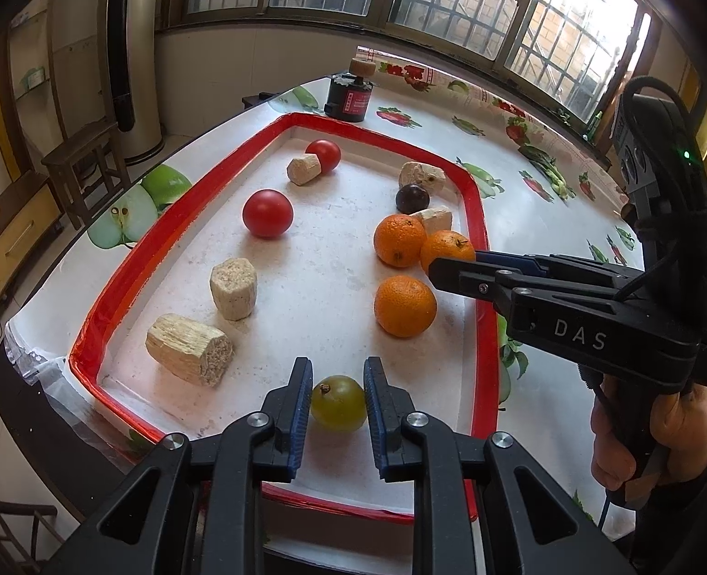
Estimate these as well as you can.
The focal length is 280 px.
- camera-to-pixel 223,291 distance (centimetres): 12.1
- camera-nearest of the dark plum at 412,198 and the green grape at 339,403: green grape
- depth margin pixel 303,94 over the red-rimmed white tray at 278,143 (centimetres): 7.3
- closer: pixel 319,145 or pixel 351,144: pixel 319,145
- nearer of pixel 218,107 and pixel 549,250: pixel 549,250
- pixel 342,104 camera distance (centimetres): 31.8
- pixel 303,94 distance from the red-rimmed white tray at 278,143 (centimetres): 14.6
